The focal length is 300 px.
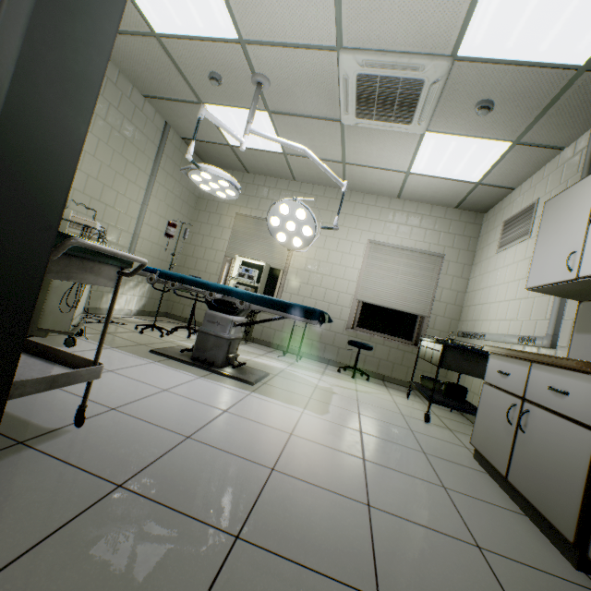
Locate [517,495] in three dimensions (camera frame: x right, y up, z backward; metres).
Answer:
(1.40, -1.26, -1.86)

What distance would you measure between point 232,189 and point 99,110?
7.00ft

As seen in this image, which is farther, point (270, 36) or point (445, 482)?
point (270, 36)

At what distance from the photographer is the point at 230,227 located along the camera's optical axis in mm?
6062

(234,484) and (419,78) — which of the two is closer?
(234,484)

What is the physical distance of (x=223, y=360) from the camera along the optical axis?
312 cm

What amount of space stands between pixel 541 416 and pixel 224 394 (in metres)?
2.17

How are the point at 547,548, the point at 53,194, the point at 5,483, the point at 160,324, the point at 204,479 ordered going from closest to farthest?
the point at 53,194 → the point at 5,483 → the point at 204,479 → the point at 547,548 → the point at 160,324

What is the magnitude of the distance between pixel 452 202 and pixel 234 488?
540 cm

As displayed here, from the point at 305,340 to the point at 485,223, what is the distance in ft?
12.2

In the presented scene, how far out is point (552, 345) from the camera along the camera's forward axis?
8.66 ft

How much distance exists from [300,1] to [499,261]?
3.85 meters

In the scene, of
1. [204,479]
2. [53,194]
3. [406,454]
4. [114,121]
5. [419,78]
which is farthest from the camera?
[114,121]

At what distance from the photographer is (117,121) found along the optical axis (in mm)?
4062

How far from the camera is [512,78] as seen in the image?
2.61 m

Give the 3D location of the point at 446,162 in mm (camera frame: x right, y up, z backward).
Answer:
(2056, 1817, -4023)

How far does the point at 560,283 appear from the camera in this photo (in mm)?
2168

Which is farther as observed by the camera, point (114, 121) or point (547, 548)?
point (114, 121)

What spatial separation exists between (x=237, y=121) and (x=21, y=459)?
14.8ft

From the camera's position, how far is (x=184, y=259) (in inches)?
243

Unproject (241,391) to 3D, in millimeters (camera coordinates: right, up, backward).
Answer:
(-483, -862, -2641)

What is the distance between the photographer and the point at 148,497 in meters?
1.13

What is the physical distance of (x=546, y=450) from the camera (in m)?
1.66
